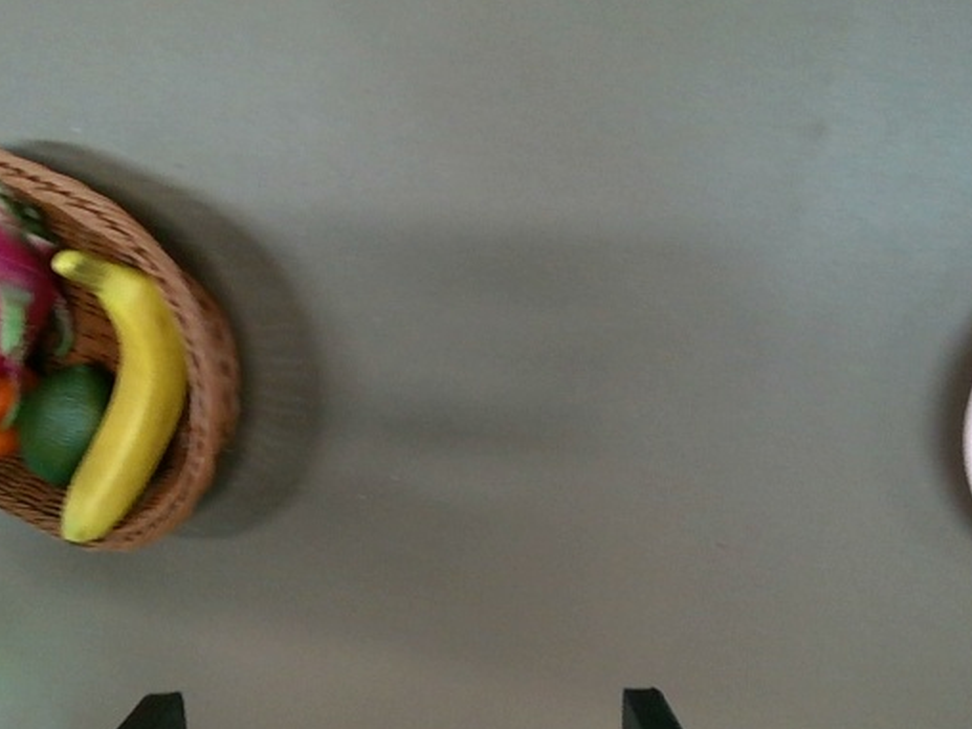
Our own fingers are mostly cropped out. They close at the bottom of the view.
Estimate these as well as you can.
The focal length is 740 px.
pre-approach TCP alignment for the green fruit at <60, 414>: 24.5cm left and 3.6cm up.
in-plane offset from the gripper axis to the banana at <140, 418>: 18.7cm left and 3.5cm up.
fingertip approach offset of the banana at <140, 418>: 31.6cm.
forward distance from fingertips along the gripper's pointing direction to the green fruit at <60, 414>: 32.8cm.
